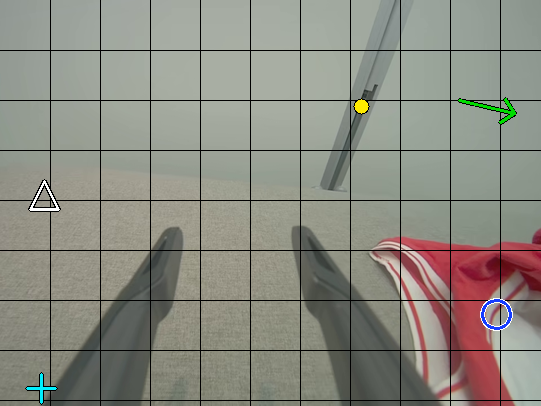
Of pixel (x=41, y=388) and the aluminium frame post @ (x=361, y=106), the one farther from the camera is the aluminium frame post @ (x=361, y=106).
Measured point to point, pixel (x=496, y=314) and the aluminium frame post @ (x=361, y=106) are 57.0 cm apart.
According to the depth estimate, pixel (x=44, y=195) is 28.4 cm from the camera.
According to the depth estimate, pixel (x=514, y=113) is 75.4 cm from the camera.
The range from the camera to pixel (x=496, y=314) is 22.2 cm.
